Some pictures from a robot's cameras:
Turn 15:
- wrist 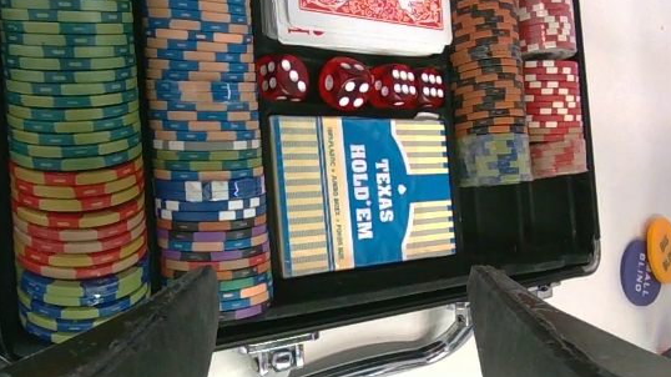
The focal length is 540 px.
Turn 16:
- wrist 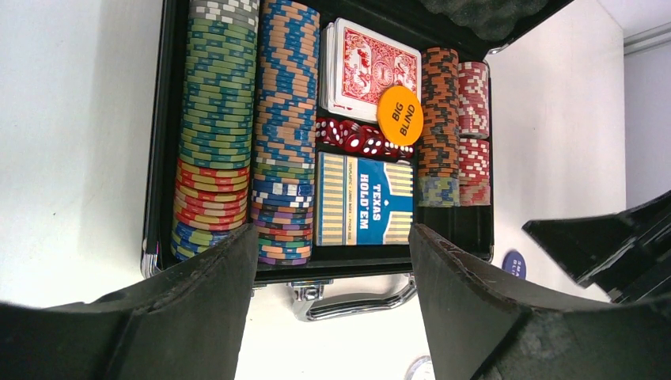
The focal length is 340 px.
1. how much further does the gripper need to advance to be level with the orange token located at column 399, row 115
For the fingertips to be even with the orange token located at column 399, row 115, the arm must advance 141 mm.
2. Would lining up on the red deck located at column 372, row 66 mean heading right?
yes
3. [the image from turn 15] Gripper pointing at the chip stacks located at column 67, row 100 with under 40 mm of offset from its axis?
no
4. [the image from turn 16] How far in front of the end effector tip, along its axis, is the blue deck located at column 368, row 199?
The forward offset of the blue deck located at column 368, row 199 from the gripper's fingertips along the gripper's axis is 78 mm.
